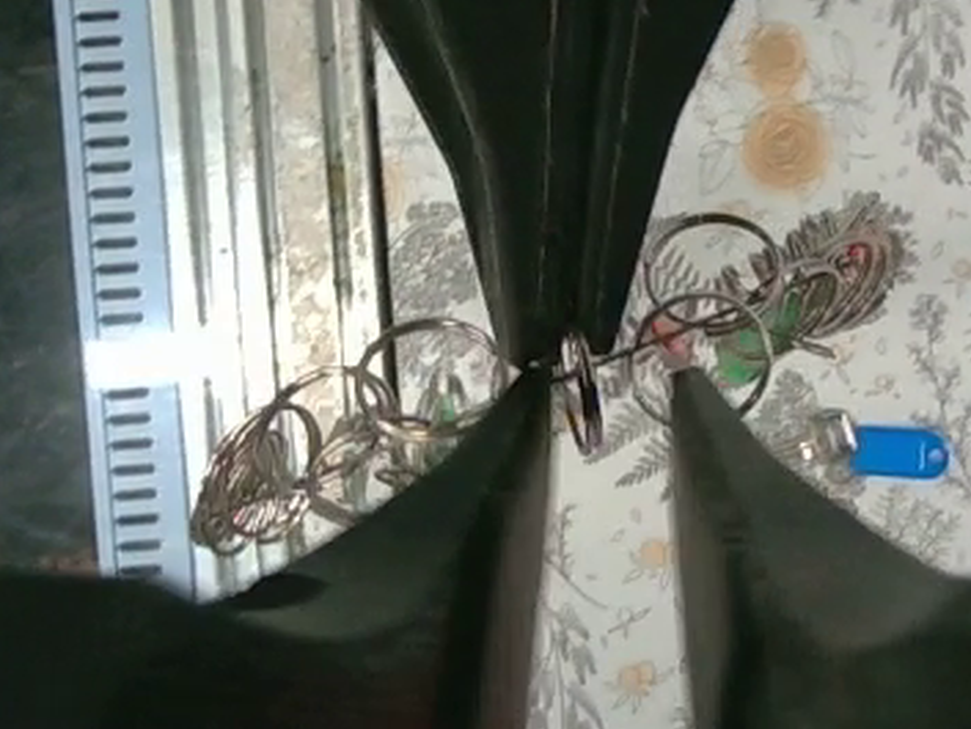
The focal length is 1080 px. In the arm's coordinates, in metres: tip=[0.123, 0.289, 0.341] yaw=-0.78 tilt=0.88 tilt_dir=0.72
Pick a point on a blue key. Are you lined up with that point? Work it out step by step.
Blue key: at (892, 452)
Where the gripper would land if it went straight down: (612, 379)
Error right in the image ≈ 0.152 m
Error up in the image ≈ -0.076 m
Image right, in the arm's axes = (cos(yaw), sin(yaw)) = (cos(-0.78), sin(-0.78)) = (0.711, -0.703)
Image up, in the arm's axes = (-sin(yaw), cos(yaw)) = (0.703, 0.711)
Move = error right * image right + error up * image up = 0.152 * (0.711, -0.703) + (-0.076) * (0.703, 0.711) = (0.055, -0.161) m
Target = tip + move = (0.123, 0.289) + (0.055, -0.161) = (0.178, 0.128) m
Length of the move = sqrt(0.055^2 + (-0.161)^2) = 0.170 m
Lined up (within 0.02 m)? 0.170 >= 0.02, so no
